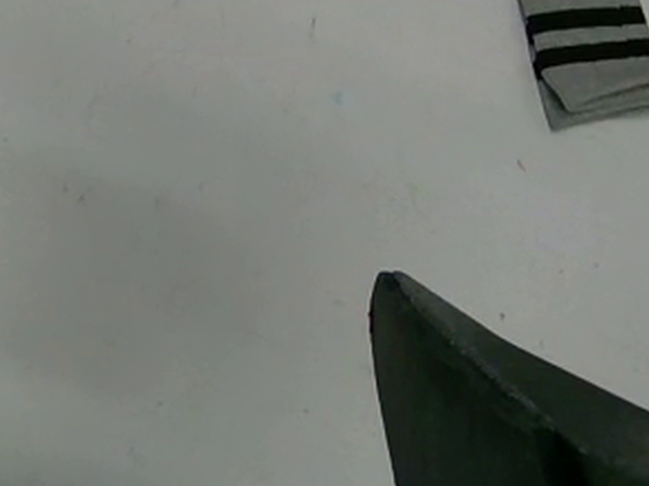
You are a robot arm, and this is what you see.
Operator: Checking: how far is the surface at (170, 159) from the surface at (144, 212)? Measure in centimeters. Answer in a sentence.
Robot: Between the surface at (170, 159) and the surface at (144, 212), the distance is 2.5 cm.
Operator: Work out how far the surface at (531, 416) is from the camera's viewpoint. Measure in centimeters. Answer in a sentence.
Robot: Along the camera's viewing axis, the surface at (531, 416) is 9.0 cm out.
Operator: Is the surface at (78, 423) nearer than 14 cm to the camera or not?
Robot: nope
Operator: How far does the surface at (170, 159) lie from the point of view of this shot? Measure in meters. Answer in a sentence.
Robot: Measured from the camera, the surface at (170, 159) is 0.355 m away.
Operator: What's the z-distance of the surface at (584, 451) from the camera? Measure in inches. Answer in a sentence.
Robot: From the lens, the surface at (584, 451) is about 3.1 in away.
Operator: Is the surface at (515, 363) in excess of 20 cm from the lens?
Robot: nope
